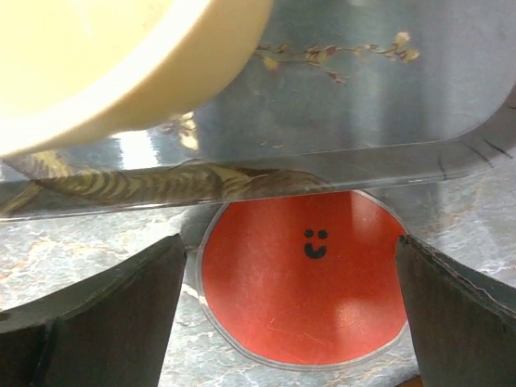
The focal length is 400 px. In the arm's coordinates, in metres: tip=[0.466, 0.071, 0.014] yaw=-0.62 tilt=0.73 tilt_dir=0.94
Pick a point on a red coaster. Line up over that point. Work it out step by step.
Red coaster: at (304, 285)
Spot straight below the gripper: (287, 242)
Gap right in the image ≈ 0.006 m
Gap up in the image ≈ -0.018 m
Image right, in the arm's axes = (cos(yaw), sin(yaw)) = (cos(-0.62), sin(-0.62)) = (0.814, -0.581)
Image up, in the arm's axes = (-sin(yaw), cos(yaw)) = (0.581, 0.814)
Move = gap right · image right + gap up · image up = 0.006 · (0.814, -0.581) + (-0.018) · (0.581, 0.814) = (-0.006, -0.018) m
Target = tip + move = (0.466, 0.071) + (-0.006, -0.018) = (0.460, 0.053) m
Distance to move = √((-0.006)² + (-0.018)²) = 0.019 m
Lined up before the move (within 0.02 m)? 0.019 < 0.02, so yes
